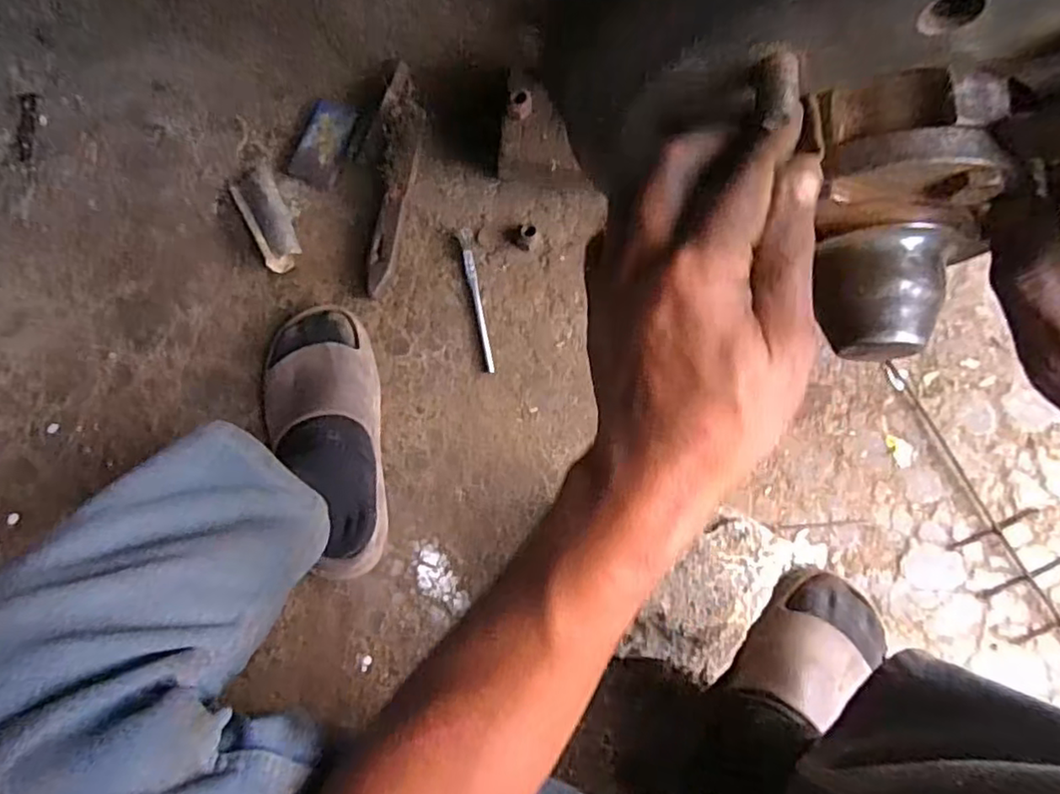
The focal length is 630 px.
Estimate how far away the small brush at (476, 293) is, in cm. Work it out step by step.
Edges: (461, 228), (492, 374)
True size across the view ~ 16.8 cm
Size in the image = sqrt((492 - 461)**2 + (374 - 228)**2) = 149 px
Depth = focal length * true size / size in the image = 630 * 16.8 / 149 = 71.0 cm
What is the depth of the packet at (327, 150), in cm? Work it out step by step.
Edges: (344, 102), (307, 184)
True size across the view ~ 10.7 cm
Size in the image = sqrt((344 - 307)**2 + (184 - 102)**2) = 90 px
Depth = focal length * true size / size in the image = 630 * 10.7 / 90 = 74.9 cm
